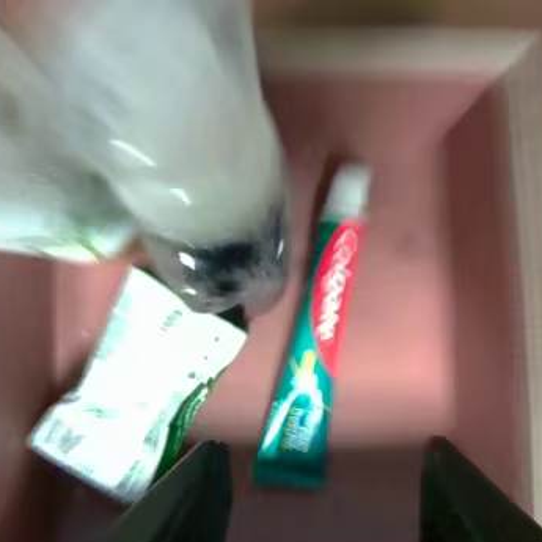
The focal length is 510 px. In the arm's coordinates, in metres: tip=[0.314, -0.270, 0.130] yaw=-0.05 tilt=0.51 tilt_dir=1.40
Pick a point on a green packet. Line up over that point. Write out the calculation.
Green packet: at (110, 432)
Where the gripper would land: (289, 375)
Gap right in the picture ≈ -0.072 m
Gap up in the picture ≈ -0.021 m
Picture right, in the arm's axes = (cos(yaw), sin(yaw)) = (cos(-0.05), sin(-0.05)) = (0.999, -0.050)
Picture up, in the arm's axes = (-sin(yaw), cos(yaw)) = (0.050, 0.999)
Move = gap right × picture right + gap up × picture up = -0.072 × (0.999, -0.050) + (-0.021) × (0.050, 0.999) = (-0.073, -0.017) m
Goal = tip + move = (0.314, -0.270) + (-0.073, -0.017) = (0.241, -0.287) m
Length of the move = √((-0.073)² + (-0.017)²) = 0.075 m
Lined up before the move (within 0.02 m)? 0.075 ≥ 0.02, so no
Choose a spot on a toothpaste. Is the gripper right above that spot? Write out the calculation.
Toothpaste: at (296, 437)
Where the gripper would land: (289, 375)
Gap right in the picture ≈ 0.003 m
Gap up in the picture ≈ -0.028 m
Picture right, in the arm's axes = (cos(yaw), sin(yaw)) = (cos(-0.05), sin(-0.05)) = (0.999, -0.050)
Picture up, in the arm's axes = (-sin(yaw), cos(yaw)) = (0.050, 0.999)
Move = gap right × picture right + gap up × picture up = 0.003 × (0.999, -0.050) + (-0.028) × (0.050, 0.999) = (0.002, -0.028) m
Goal = tip + move = (0.314, -0.270) + (0.002, -0.028) = (0.316, -0.298) m
Length of the move = √(0.002² + (-0.028)²) = 0.028 m
Lined up (within 0.02 m)? 0.028 ≥ 0.02, so no
